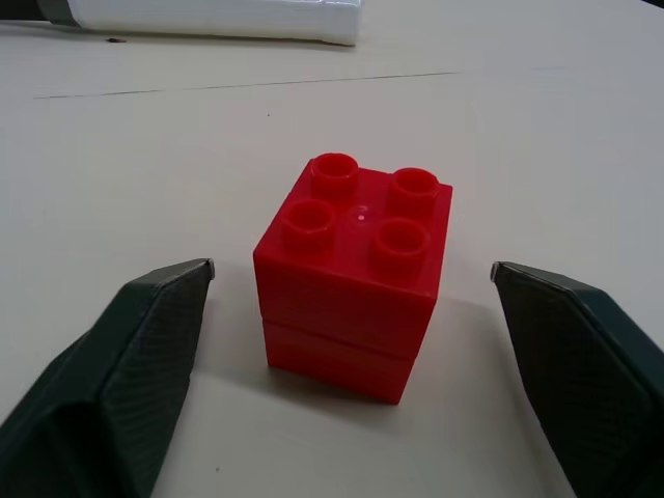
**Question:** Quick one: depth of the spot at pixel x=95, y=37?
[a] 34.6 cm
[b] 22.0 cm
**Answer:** b

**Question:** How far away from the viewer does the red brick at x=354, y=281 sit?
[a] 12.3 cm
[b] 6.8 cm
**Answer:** b

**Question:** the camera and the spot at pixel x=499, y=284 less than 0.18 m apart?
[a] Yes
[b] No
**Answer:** a

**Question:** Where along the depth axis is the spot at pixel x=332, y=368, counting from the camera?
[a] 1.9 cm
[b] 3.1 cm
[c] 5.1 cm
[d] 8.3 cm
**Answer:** d

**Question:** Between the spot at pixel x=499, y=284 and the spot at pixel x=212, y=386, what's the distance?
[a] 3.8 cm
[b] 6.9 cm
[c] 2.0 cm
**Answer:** b

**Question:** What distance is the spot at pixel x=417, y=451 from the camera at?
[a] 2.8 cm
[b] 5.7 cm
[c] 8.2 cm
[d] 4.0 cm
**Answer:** c

